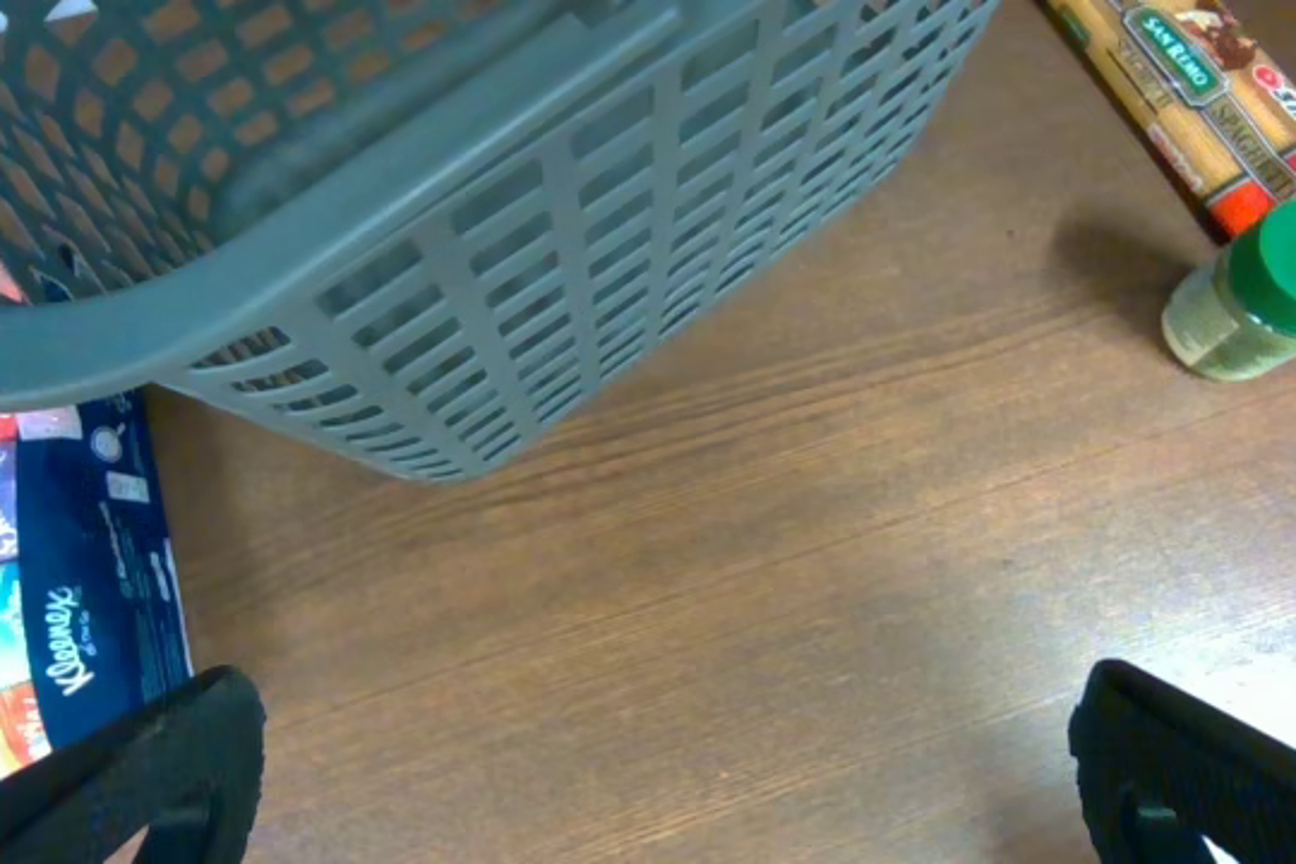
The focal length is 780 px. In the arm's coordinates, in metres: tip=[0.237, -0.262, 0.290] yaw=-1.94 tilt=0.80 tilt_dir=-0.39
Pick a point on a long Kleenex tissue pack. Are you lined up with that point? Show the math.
Long Kleenex tissue pack: pixel (58, 584)
Going straight down, the gripper lands at: (677, 713)
Offset right in the picture ≈ -0.270 m
Offset up in the picture ≈ 0.049 m
Picture right, in the arm's axes = (cos(yaw), sin(yaw)) = (cos(-1.94), sin(-1.94)) = (-0.361, -0.933)
Picture up, in the arm's axes = (-sin(yaw), cos(yaw)) = (0.933, -0.361)
Move = offset right * picture right + offset up * picture up = -0.270 * (-0.361, -0.933) + 0.049 * (0.933, -0.361) = (0.143, 0.234) m
Target = tip + move = (0.237, -0.262) + (0.143, 0.234) = (0.380, -0.028) m
Distance to move = sqrt(0.143^2 + 0.234^2) = 0.274 m
Lined up (within 0.02 m)? 0.274 >= 0.02, so no
